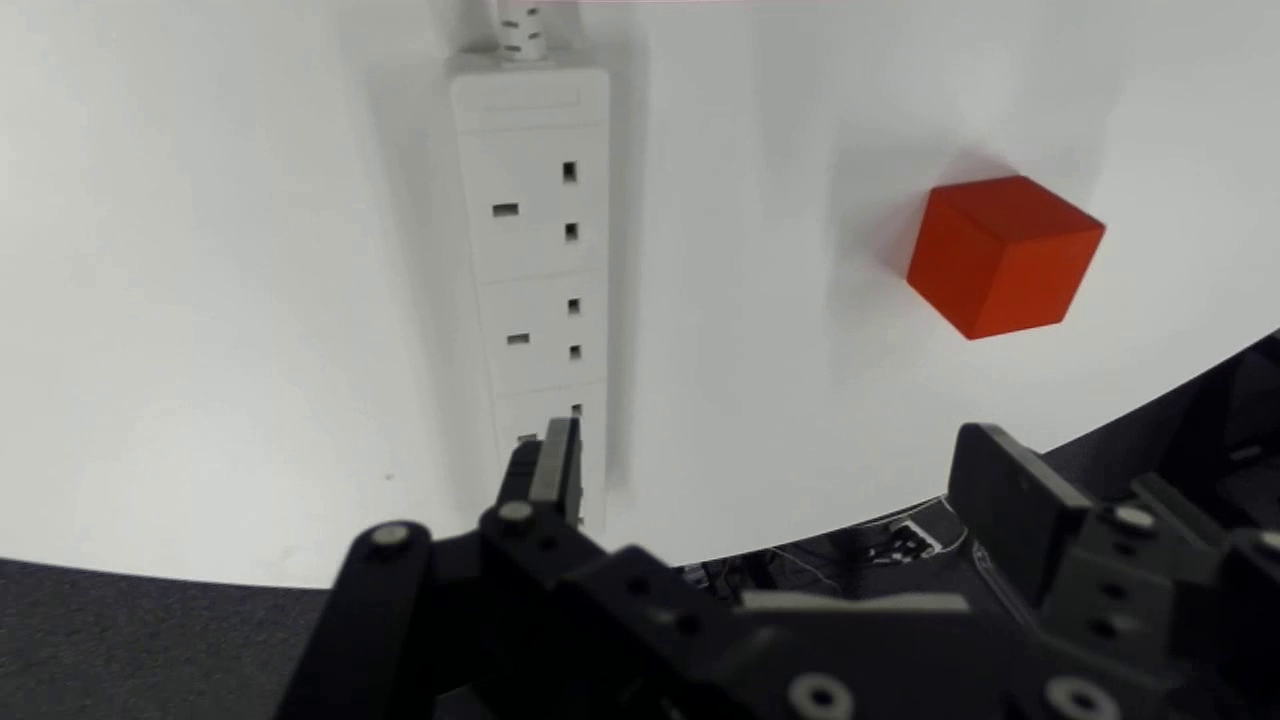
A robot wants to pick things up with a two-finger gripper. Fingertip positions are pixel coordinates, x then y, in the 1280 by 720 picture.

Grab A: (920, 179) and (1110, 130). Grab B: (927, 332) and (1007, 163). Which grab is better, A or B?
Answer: B

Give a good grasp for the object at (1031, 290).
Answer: [[919, 325], [1030, 163]]

